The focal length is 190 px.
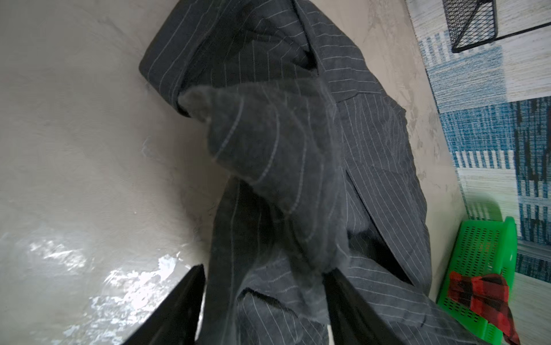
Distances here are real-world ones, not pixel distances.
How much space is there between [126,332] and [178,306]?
0.514 ft

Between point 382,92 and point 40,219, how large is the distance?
0.40 m

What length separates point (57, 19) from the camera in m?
0.13

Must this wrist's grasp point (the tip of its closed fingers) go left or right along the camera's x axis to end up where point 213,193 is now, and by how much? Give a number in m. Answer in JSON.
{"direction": "left", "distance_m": 0.050}

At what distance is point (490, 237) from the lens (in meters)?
0.54

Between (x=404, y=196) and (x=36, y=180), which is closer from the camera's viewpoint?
(x=36, y=180)

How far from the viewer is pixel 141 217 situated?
16.3cm

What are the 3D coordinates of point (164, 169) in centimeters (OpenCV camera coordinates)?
(-8.8, 0.2, 17.0)

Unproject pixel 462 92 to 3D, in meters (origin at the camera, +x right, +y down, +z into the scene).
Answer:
(0.455, -0.160, 0.441)

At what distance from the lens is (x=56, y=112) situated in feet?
0.44

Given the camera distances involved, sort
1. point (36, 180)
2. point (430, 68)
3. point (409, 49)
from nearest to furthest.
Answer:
point (36, 180) → point (409, 49) → point (430, 68)

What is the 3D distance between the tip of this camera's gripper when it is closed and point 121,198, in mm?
132

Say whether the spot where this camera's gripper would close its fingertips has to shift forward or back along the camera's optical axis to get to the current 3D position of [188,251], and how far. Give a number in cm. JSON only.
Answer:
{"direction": "forward", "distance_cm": 9.0}

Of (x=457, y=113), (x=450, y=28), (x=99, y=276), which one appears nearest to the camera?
(x=99, y=276)

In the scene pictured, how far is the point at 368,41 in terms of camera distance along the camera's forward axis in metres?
0.31

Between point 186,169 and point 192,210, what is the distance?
0.120 ft

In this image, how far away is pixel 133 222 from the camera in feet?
0.53

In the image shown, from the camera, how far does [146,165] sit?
0.16 m

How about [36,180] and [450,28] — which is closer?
[36,180]

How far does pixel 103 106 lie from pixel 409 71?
497 mm

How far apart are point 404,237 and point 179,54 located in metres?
0.40

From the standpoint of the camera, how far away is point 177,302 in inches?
2.61

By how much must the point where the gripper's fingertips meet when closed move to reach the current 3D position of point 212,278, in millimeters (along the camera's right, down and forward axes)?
(-24, -1, -2)

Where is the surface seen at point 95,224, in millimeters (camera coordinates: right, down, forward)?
(-130, 42, 148)

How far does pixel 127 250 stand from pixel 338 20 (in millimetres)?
356

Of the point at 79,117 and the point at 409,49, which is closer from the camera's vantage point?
the point at 79,117

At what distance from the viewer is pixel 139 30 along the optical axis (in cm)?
15.4
